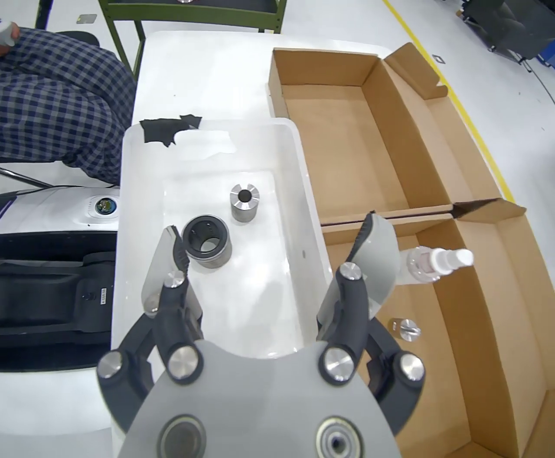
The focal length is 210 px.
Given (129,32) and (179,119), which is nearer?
(179,119)

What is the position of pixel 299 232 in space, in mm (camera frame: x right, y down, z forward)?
(34, 14, 257)

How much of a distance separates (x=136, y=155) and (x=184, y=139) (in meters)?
0.06

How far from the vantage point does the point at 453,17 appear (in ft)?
6.68

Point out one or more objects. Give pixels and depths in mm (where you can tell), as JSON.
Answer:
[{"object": "silver metal cylinder", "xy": [243, 201], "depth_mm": 263}, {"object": "ring-shaped bushing", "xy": [207, 240]}, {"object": "clear plastic tray", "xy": [309, 203]}]

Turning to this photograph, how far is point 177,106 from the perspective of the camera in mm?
358

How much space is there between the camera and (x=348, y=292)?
0.261 ft

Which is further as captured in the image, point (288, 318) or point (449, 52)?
point (449, 52)

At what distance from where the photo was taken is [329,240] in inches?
10.83

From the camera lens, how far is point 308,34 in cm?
143.4

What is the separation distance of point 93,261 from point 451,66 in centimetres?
269.7

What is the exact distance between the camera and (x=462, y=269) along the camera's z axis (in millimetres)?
263

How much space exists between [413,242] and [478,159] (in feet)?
0.95

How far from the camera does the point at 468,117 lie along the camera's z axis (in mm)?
1372

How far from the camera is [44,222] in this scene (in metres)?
0.47

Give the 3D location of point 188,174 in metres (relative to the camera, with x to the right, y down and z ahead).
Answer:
(-0.125, -0.070, 0.313)

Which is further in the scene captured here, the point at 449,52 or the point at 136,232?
the point at 449,52

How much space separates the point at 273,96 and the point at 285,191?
0.19m
